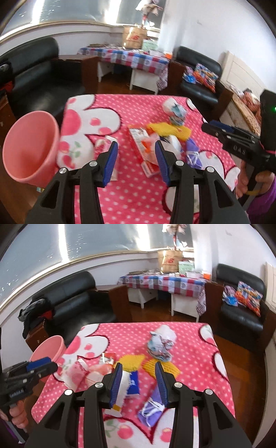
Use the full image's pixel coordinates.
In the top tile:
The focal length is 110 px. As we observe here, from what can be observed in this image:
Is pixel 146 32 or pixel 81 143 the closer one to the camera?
pixel 81 143

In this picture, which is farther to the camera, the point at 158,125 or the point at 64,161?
the point at 158,125

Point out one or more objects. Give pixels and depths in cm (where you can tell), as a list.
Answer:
- red-white carton [143,149]
- pink bin [29,146]
- pink dotted cloth [138,198]: 16.2 cm
- small pink-white packet [101,146]: 20.3 cm

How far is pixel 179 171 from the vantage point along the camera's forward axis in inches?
2.74

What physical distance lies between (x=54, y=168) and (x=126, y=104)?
0.299 m

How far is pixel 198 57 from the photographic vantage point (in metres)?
1.269

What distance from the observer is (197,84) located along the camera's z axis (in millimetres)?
1142

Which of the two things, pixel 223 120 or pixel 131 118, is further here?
pixel 223 120

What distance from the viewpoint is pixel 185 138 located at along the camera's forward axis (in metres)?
0.292

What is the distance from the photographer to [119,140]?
26.3cm

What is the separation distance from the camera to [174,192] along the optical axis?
6.93 inches

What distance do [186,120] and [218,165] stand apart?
0.670 ft

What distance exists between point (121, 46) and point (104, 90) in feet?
2.719

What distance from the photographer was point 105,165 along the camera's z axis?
0.257 feet

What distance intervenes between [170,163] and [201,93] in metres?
1.263

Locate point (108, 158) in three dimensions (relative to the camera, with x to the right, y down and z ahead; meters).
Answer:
(-0.026, 0.037, 0.088)

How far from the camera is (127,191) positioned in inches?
6.71

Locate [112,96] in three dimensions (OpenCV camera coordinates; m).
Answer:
(-0.088, -0.075, 0.373)
